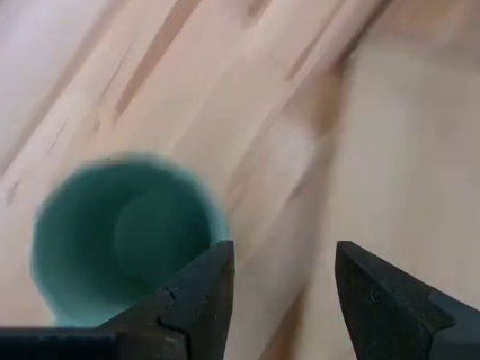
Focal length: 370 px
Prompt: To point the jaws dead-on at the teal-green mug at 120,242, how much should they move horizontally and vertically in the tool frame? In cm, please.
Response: 10.5 left / 6.2 down

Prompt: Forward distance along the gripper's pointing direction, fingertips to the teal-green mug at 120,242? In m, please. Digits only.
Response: 0.128

